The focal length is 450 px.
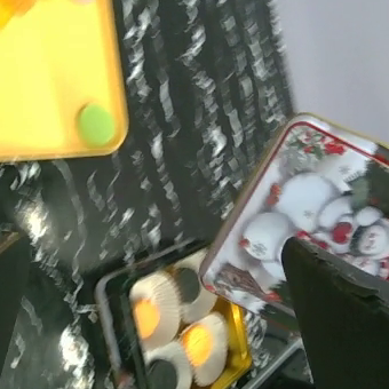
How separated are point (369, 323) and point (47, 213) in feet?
1.238

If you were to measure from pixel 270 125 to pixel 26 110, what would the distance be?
454 mm

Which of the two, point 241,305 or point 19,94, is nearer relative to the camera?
point 241,305

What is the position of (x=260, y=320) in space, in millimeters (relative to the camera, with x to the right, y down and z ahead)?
(99, 192, 689)

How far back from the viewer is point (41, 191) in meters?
0.424

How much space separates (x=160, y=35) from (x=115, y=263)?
300mm

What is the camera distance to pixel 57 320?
425mm

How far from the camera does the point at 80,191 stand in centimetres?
45.9

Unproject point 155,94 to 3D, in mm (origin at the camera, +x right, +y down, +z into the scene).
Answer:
(-50, -126, 558)

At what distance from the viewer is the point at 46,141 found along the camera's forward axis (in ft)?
1.411

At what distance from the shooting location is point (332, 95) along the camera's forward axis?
84.1 cm

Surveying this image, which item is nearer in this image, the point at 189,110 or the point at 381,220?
the point at 381,220

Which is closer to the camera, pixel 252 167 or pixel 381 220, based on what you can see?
pixel 381 220

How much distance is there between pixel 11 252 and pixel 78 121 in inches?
13.74

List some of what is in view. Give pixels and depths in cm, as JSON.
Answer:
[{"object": "tray", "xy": [11, 94], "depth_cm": 40.6}, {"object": "tin", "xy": [235, 362], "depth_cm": 58.6}, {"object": "raised lid", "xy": [343, 208], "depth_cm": 33.0}]

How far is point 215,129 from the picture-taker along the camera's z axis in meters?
0.648

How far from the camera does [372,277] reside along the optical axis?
0.368ft

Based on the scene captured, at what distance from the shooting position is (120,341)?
44.9cm
